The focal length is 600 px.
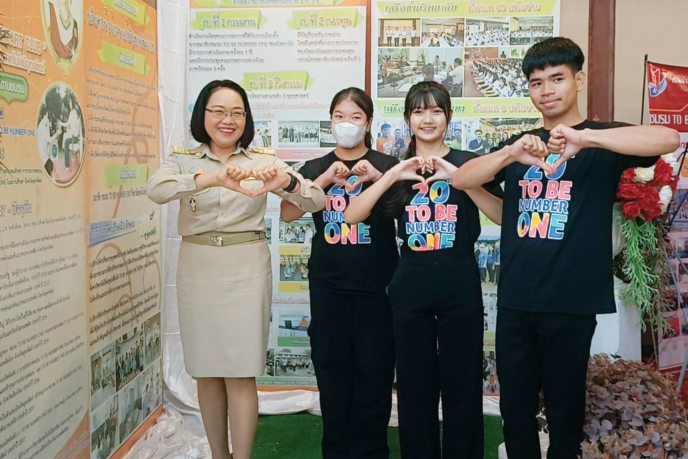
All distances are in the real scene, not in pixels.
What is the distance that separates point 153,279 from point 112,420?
0.76 metres

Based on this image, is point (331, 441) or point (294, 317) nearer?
point (331, 441)

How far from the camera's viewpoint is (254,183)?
2338mm

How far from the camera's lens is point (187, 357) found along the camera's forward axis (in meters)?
2.35

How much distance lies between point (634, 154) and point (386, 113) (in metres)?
1.98

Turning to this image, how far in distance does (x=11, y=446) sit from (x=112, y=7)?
1869 millimetres

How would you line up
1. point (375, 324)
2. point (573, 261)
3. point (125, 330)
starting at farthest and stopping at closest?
1. point (125, 330)
2. point (375, 324)
3. point (573, 261)

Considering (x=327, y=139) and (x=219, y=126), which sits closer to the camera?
(x=219, y=126)

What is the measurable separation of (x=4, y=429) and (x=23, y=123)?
1.00 meters

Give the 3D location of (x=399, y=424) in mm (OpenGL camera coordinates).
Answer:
(215, -753, -2358)

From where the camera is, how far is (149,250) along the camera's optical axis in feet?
10.5

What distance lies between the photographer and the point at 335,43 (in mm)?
3672

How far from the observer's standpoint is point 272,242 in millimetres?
3841

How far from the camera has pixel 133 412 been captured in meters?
3.03

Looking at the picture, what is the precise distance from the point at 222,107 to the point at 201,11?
172 centimetres

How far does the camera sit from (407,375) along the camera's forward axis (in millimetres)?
2309

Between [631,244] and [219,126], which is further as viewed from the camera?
[631,244]

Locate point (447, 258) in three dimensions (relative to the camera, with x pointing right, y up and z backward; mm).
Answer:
(382, -106, -2230)

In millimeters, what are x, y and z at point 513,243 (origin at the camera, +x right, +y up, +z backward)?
(598, -48, -2134)

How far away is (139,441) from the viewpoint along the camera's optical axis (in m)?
3.04

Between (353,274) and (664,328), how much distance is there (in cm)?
245

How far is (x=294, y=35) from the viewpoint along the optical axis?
12.1 feet

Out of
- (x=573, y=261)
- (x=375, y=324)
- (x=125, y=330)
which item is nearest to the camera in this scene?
(x=573, y=261)
